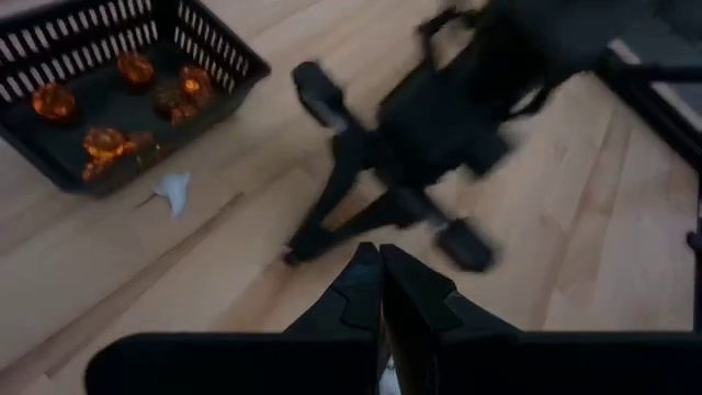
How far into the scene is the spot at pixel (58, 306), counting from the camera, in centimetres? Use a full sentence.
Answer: Looking through the camera, the spot at pixel (58, 306) is about 20.6 cm away.
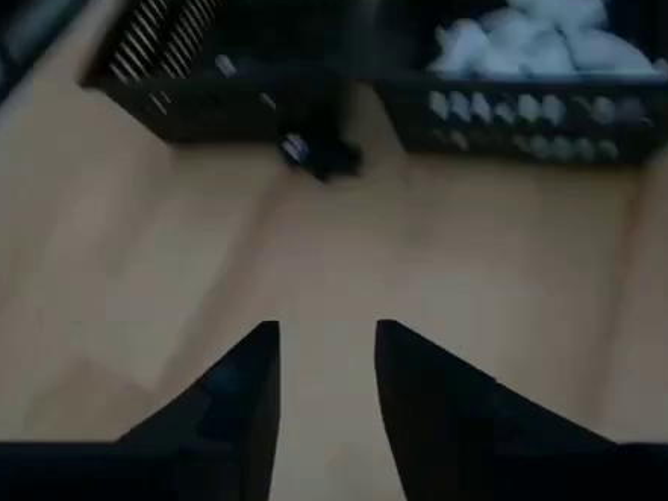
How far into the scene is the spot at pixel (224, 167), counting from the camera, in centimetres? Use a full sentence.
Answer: Looking through the camera, the spot at pixel (224, 167) is about 22.9 cm away.
